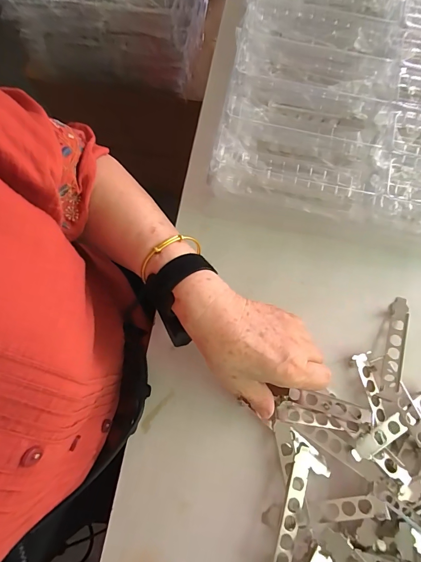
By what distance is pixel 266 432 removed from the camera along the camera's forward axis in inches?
13.74

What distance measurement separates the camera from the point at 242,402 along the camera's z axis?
14.00 inches

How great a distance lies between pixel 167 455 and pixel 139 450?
0.030 metres

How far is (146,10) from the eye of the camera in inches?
22.73

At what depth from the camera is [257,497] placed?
1.106ft

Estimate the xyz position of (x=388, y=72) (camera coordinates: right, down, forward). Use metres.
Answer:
(0.198, -0.230, 0.355)

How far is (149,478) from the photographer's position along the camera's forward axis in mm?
342

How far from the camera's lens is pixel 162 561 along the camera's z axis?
32.2 cm

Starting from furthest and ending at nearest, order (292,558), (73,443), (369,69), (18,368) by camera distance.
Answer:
1. (369,69)
2. (292,558)
3. (73,443)
4. (18,368)

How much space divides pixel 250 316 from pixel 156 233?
0.381 feet

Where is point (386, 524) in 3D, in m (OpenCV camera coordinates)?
(0.174, 0.238, 0.317)

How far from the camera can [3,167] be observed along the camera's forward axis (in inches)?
8.81

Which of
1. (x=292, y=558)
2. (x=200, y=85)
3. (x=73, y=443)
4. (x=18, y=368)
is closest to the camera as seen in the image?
(x=18, y=368)

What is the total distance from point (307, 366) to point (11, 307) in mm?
235

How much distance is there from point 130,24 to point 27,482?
0.711m

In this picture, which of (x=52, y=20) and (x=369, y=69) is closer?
(x=369, y=69)

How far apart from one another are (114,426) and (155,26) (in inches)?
26.03

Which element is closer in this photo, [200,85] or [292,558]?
[292,558]

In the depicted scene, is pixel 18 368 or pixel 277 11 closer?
pixel 18 368

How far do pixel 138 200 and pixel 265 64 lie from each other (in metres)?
0.220

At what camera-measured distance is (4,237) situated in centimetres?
21.3

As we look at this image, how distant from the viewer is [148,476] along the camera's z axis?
0.343 metres

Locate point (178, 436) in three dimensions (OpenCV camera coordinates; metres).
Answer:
(-0.033, 0.167, 0.357)
